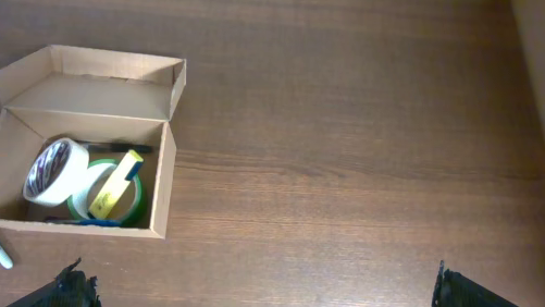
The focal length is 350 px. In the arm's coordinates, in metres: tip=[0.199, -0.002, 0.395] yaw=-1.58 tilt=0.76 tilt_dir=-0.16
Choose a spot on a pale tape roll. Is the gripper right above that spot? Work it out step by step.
Pale tape roll: at (59, 167)
Going straight down, the gripper lands at: (224, 280)
Error right in the image ≈ -0.212 m
Error up in the image ≈ 0.133 m
Image right, in the arm's axes = (cos(yaw), sin(yaw)) = (cos(-1.58), sin(-1.58)) = (-0.009, -1.000)
Image up, in the arm's axes = (-sin(yaw), cos(yaw)) = (1.000, -0.009)
Move = error right · image right + error up · image up = -0.212 · (-0.009, -1.000) + 0.133 · (1.000, -0.009) = (0.135, 0.211) m
New position = tip + move = (0.199, -0.002) + (0.135, 0.211) = (0.334, 0.209) m
Distance to move = √(0.135² + 0.211²) = 0.250 m
Lined up (within 0.02 m)? 0.250 ≥ 0.02, so no
